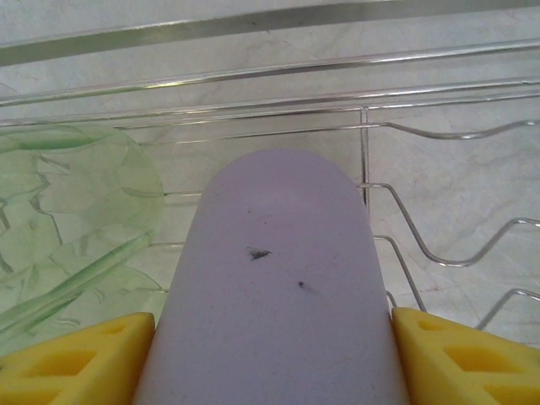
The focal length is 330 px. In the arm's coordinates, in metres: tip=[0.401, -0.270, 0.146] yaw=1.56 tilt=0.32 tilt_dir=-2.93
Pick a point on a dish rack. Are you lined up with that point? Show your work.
Dish rack: pixel (360, 114)
Spot straight below the gripper: (268, 328)
Error right in the picture: about 0.048 m
Error up in the picture: about 0.073 m
Picture right, in the arm's axes = (cos(yaw), sin(yaw)) = (cos(1.56), sin(1.56)) = (0.011, 1.000)
Picture up, in the arm's axes = (-sin(yaw), cos(yaw)) = (-1.000, 0.011)
Move = error right * picture right + error up * picture up = 0.048 * (0.011, 1.000) + 0.073 * (-1.000, 0.011) = (-0.072, 0.049) m
Target = tip + move = (0.401, -0.270) + (-0.072, 0.049) = (0.329, -0.221) m
Distance to move = sqrt((-0.072)^2 + 0.049^2) = 0.087 m
Lined up (within 0.02 m)? 0.087 >= 0.02, so no
